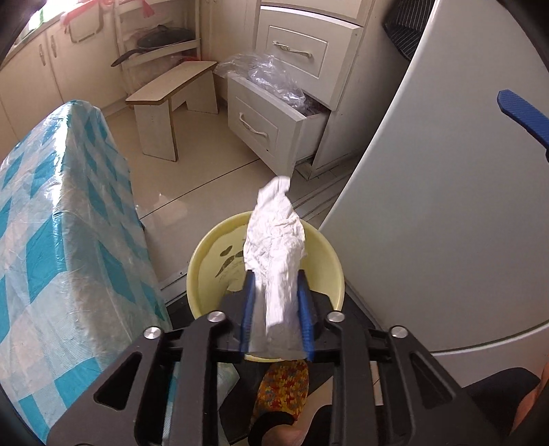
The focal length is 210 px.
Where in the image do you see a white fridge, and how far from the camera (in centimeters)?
(445, 206), 19.2 centimeters

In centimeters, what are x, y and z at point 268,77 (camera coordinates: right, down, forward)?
(-1.0, -35.7, 42.7)

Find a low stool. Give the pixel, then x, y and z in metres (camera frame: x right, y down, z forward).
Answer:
(172, 86), at (-0.320, -0.435, 0.511)

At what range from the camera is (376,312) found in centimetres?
42.3

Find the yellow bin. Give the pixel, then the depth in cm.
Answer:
(206,254), 29.8 cm

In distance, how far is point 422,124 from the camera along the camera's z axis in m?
0.17

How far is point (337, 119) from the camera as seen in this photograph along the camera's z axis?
17.82 inches

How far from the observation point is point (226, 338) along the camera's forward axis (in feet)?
0.22

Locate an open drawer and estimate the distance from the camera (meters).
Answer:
(268, 120), 0.478 meters

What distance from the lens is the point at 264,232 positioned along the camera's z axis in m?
0.12

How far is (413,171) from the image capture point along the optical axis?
210 millimetres

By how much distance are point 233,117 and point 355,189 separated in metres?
0.49

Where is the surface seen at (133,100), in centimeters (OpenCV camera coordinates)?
(-43.0, -38.1, 46.6)

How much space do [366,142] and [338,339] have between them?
30.27 inches

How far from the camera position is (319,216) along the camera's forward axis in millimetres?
642

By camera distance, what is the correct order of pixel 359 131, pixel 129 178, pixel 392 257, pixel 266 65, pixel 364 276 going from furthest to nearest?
1. pixel 359 131
2. pixel 129 178
3. pixel 266 65
4. pixel 364 276
5. pixel 392 257

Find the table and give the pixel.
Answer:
[51,223]

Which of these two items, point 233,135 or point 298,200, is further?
point 233,135

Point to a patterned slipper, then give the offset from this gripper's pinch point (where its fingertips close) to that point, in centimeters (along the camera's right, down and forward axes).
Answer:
[284, 384], offset (2.4, 29.8, 21.3)

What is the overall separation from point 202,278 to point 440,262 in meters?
0.36

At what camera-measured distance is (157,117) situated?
21.09 inches

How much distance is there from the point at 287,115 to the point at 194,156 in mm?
424

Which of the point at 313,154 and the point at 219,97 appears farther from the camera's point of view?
the point at 219,97
